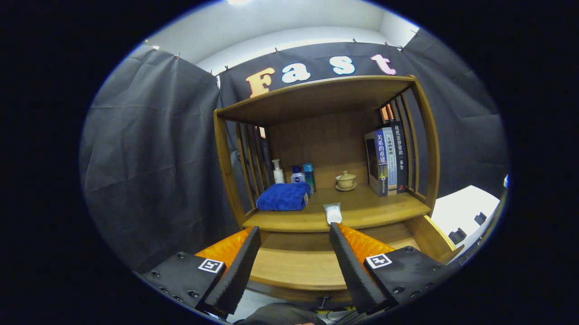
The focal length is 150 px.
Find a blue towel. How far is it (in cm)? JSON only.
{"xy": [282, 197], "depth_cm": 48.7}
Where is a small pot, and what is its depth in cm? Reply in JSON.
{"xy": [346, 179], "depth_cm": 55.9}
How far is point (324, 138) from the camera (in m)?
0.66
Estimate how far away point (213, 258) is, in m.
0.07
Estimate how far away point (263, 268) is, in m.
0.31
